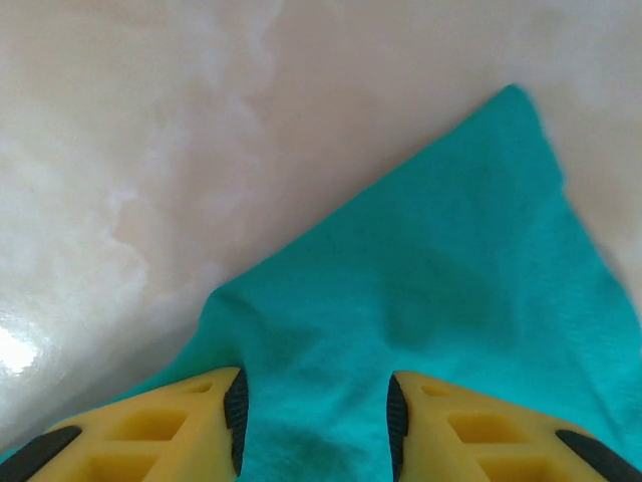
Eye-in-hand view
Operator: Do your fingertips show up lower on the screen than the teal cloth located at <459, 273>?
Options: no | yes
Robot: yes
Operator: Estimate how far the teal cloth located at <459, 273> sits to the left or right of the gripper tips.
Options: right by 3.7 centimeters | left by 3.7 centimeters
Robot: right by 3.7 centimeters
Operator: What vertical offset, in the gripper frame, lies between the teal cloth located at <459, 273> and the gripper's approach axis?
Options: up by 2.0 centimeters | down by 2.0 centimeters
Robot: up by 2.0 centimeters
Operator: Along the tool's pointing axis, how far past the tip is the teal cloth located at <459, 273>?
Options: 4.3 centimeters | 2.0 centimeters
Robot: 2.0 centimeters
